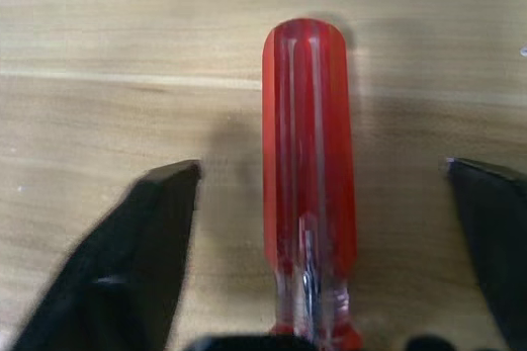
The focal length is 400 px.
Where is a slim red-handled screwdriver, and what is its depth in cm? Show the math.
Location: (308, 96)
Endpoints: (263, 193), (354, 190)
Span in pixels = √((354 - 263)² + (193 - 190)²) = 91 px
Actual span ≈ 2.4 cm
Depth = focal length × actual span / span in pixels = 400 × 2.4 / 91 = 10.5 cm
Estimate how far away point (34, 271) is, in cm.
11.8
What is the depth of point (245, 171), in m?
0.12
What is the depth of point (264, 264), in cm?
10.8
